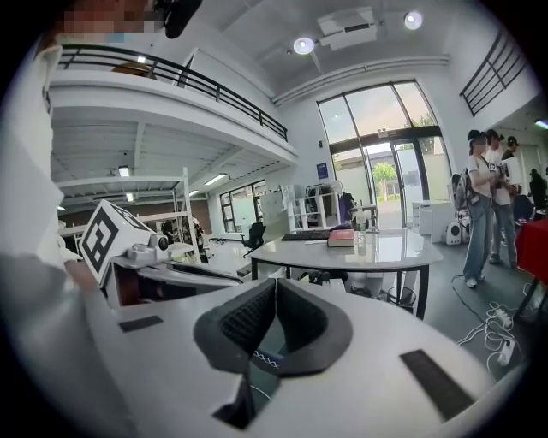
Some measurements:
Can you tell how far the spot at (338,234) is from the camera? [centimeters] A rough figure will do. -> About 89 centimeters.
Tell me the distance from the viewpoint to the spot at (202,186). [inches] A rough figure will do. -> About 191 inches.
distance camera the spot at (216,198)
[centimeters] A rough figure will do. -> About 589 centimeters.
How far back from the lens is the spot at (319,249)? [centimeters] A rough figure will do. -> About 82 centimeters.
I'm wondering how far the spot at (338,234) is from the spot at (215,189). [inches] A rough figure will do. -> About 241 inches.
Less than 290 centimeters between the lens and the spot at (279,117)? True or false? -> False.
